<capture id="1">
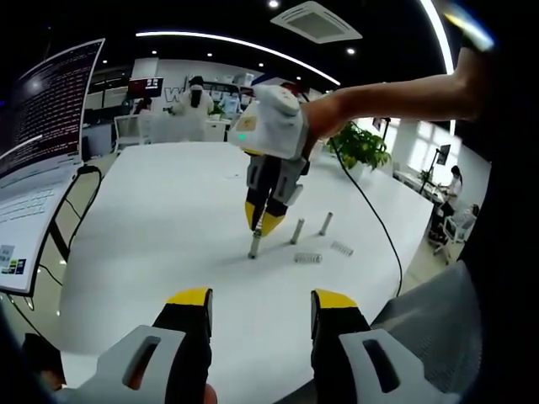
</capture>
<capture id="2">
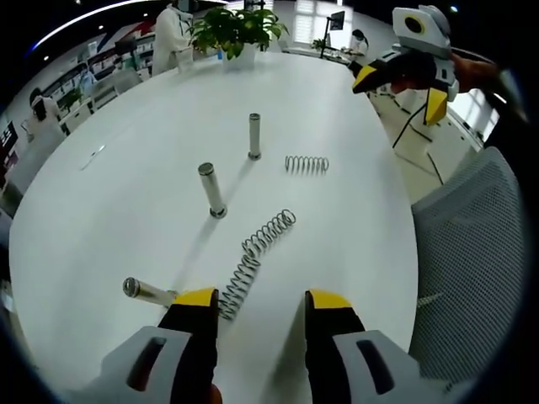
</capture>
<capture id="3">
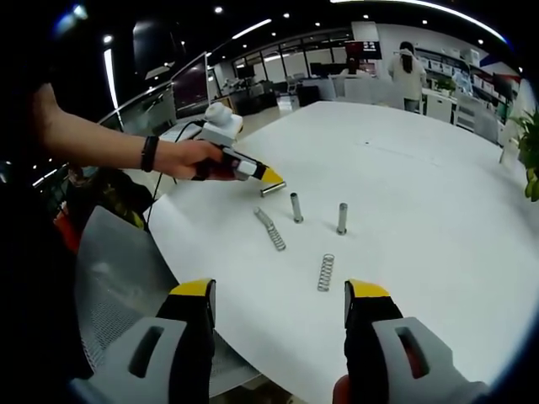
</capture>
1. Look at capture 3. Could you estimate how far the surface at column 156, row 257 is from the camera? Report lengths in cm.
34.1 centimeters
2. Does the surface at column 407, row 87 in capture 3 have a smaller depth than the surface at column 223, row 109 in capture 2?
No
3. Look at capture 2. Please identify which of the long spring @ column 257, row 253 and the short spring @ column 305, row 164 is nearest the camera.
The long spring
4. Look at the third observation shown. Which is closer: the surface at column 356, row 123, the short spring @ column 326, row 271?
The short spring @ column 326, row 271
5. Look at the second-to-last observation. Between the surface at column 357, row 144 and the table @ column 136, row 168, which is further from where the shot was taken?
The surface at column 357, row 144
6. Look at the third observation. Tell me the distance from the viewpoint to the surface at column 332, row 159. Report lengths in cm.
43.9 centimeters
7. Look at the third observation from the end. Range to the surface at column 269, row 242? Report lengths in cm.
35.2 centimeters
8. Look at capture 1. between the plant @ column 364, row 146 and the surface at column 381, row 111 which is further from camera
The plant @ column 364, row 146
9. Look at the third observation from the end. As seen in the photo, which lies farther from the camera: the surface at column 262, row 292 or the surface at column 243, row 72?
The surface at column 243, row 72
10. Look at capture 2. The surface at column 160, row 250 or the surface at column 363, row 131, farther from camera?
The surface at column 363, row 131
